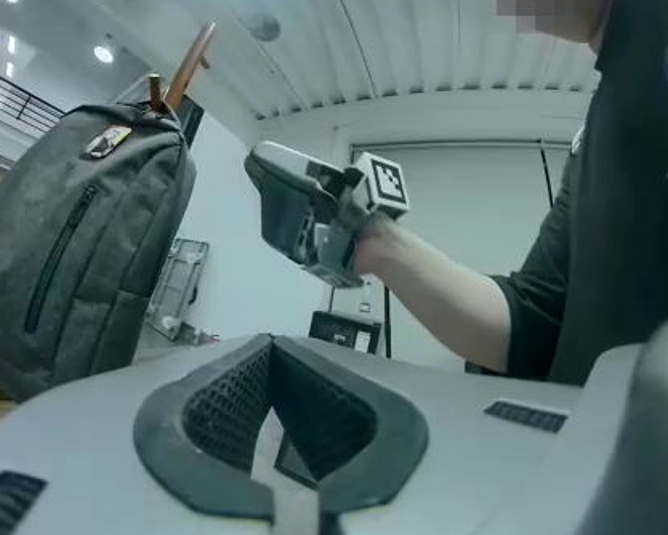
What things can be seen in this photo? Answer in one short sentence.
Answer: A grey backpack, a wooden stand, a person with a device on their hand, and a gripper are in view.
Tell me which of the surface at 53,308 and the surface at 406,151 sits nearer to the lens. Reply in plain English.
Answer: The surface at 53,308 sits closer.
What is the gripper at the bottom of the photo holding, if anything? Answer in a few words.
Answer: Nothing that can be seen.
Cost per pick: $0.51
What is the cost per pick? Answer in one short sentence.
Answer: The cost per pick is $0.51.
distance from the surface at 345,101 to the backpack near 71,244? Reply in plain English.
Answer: Best guess: 252.1 cm.
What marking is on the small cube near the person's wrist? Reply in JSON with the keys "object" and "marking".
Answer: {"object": "cube", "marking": "black and white square marker"}
